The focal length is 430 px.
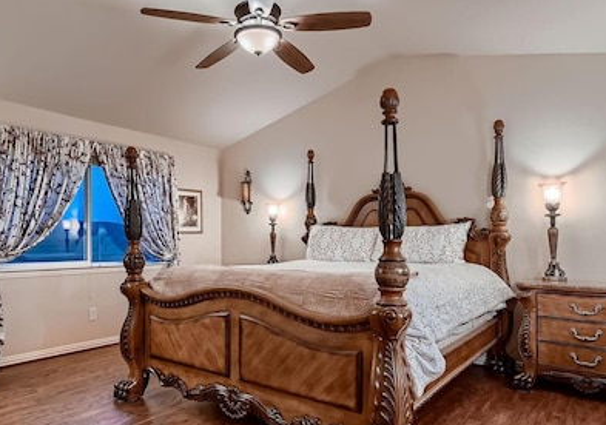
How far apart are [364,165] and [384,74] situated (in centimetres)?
95

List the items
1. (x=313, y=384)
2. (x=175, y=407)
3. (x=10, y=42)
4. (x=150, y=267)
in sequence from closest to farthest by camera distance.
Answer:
(x=313, y=384)
(x=175, y=407)
(x=10, y=42)
(x=150, y=267)

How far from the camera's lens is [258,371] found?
7.53ft

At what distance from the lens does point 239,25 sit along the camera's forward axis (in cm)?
263

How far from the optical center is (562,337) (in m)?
3.14

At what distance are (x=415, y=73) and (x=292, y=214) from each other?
204cm

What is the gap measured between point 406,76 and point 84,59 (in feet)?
9.90

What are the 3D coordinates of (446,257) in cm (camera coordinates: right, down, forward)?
(125, 42, 384)

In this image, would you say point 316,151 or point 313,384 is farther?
point 316,151

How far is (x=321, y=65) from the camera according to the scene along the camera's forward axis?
4544 mm

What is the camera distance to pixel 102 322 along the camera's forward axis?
448cm

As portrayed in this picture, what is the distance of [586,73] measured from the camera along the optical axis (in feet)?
12.4

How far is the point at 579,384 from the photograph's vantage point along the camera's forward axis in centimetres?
304

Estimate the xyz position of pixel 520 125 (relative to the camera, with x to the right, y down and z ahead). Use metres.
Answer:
(1.91, -0.75, 4.02)

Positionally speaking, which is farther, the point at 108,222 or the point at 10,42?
the point at 108,222

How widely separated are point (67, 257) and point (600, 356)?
4.77 m

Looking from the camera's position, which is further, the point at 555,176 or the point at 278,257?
the point at 278,257

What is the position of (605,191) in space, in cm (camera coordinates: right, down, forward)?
(244, -15, 366)

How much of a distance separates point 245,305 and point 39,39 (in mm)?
2644

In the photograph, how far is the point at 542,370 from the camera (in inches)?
126

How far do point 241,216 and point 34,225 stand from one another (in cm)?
246

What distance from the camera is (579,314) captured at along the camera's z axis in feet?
10.2

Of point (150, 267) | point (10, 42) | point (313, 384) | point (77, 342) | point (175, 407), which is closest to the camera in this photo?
point (313, 384)
